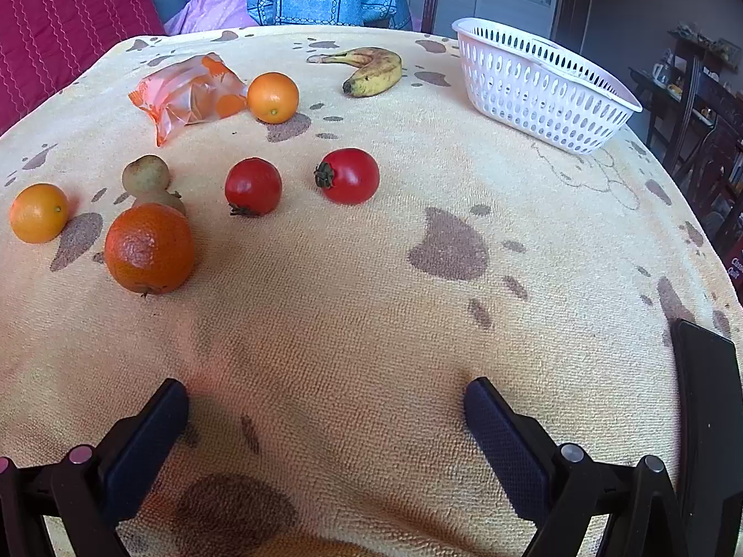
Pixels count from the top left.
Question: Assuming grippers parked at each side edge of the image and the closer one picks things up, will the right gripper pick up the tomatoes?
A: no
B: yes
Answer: A: no

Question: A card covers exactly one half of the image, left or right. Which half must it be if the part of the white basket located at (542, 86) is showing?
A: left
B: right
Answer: A: left

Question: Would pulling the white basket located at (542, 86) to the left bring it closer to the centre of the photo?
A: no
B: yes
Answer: B: yes

